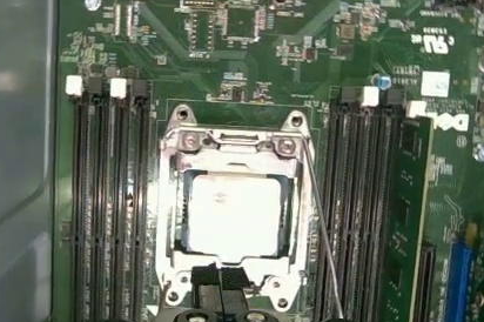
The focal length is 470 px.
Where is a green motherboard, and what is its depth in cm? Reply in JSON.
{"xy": [324, 45], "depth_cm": 22.6}
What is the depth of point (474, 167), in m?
0.230
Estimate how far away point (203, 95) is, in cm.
23.0
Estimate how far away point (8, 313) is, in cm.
20.1
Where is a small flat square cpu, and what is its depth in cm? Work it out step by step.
Location: (233, 216)
Opposite edges: (186, 214), (280, 220)
Size in the image = sqrt((280 - 186)^2 + (220 - 214)^2) = 94 px
Real size: about 4.6 cm
Distance = focal length * real size / size in the image = 470 * 4.6 / 94 = 23.0 cm
